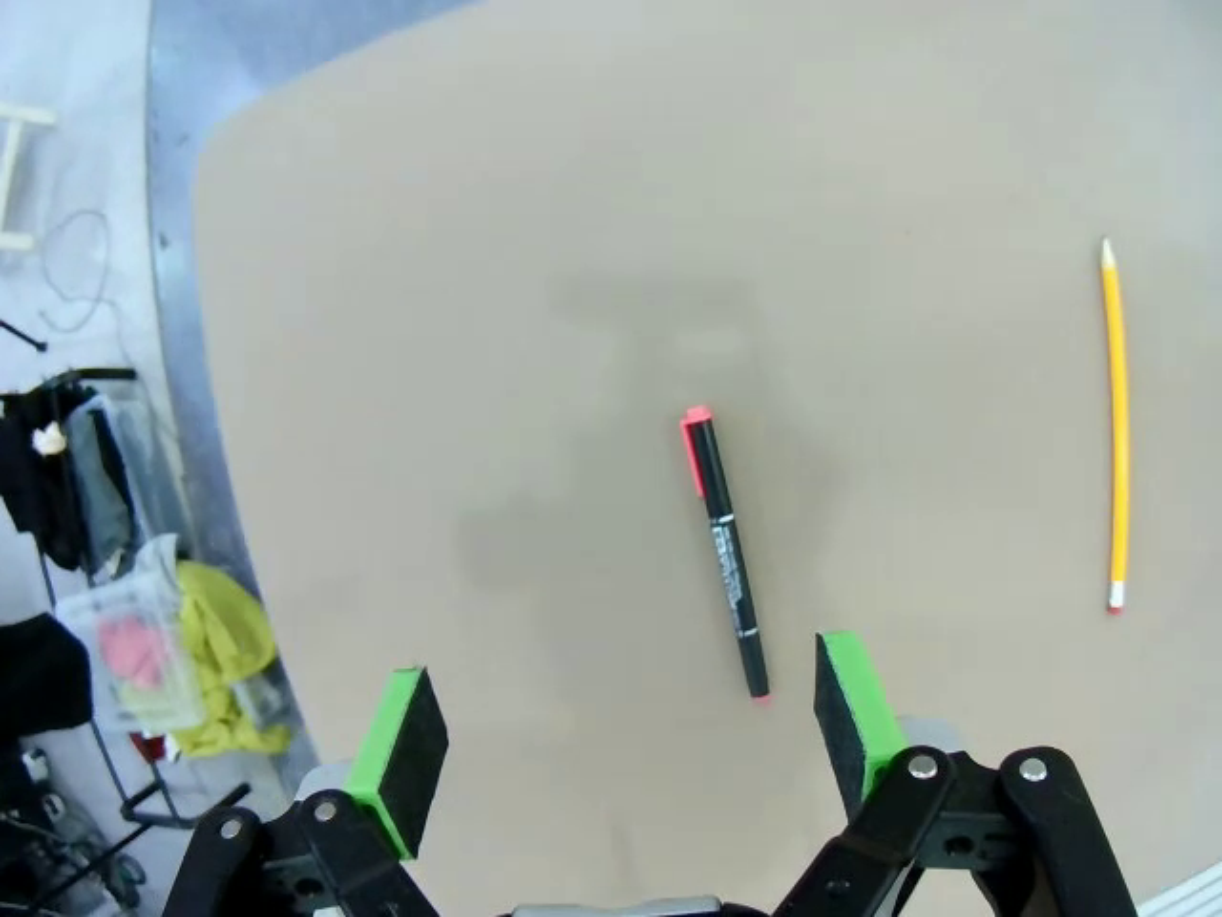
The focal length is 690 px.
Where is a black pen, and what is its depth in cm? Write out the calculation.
Pixel: (724, 554)
Opposite edges: (693, 409), (759, 695)
Span in the image = √((759 - 693)² + (695 - 409)²) = 294 px
Actual span ≈ 13.3 cm
Distance from the camera = focal length · actual span / span in the image = 690 · 13.3 / 294 = 31.2 cm
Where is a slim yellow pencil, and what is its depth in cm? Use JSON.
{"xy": [1117, 430], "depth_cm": 27.1}
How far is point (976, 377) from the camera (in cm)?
28.2
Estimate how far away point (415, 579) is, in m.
0.326
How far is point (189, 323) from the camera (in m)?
1.370
